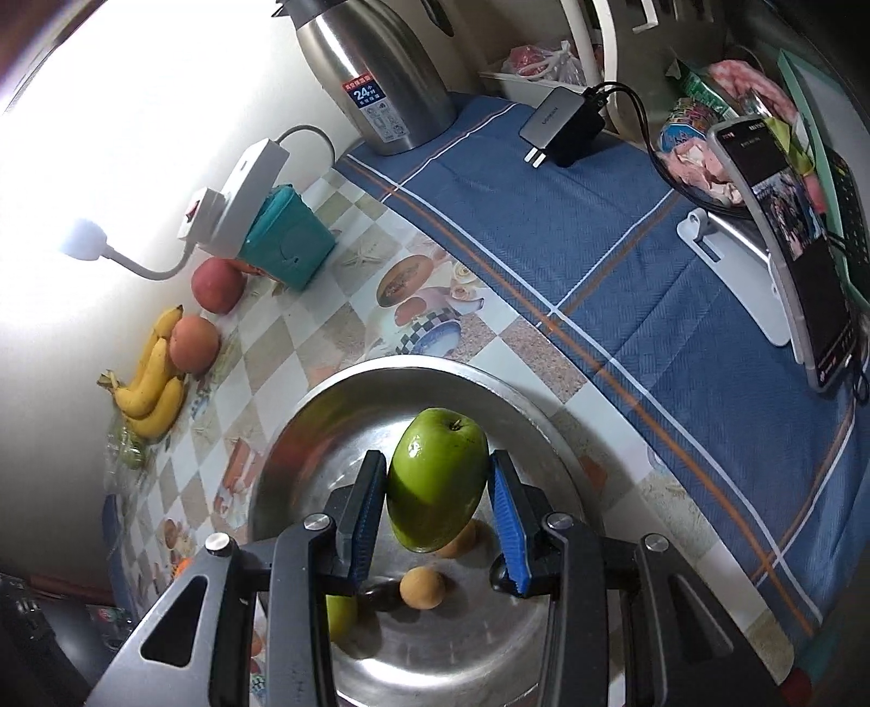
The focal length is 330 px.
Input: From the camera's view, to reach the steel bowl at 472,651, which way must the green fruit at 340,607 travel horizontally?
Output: right
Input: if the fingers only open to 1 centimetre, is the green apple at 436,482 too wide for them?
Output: yes
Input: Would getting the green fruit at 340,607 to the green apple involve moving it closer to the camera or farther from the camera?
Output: closer
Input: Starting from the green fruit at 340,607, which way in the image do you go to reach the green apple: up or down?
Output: up
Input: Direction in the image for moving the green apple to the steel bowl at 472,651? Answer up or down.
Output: down
